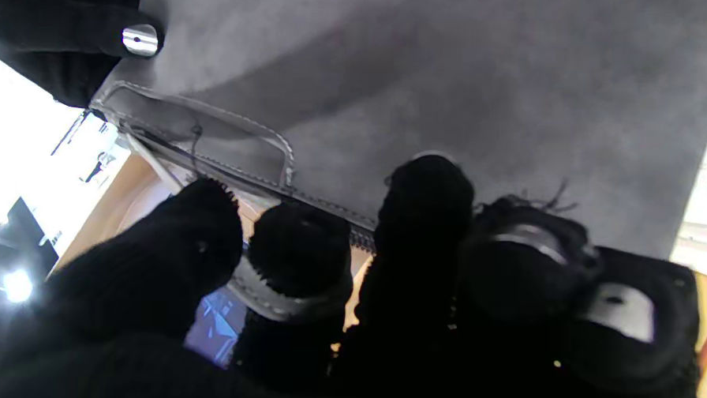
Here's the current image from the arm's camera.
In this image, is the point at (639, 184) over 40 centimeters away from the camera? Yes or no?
no
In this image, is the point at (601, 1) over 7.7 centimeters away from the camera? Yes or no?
yes
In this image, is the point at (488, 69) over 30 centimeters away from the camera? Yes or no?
no
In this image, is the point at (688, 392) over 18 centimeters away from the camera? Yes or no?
no
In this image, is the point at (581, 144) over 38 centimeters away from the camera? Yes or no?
no
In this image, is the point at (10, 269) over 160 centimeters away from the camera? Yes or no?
yes
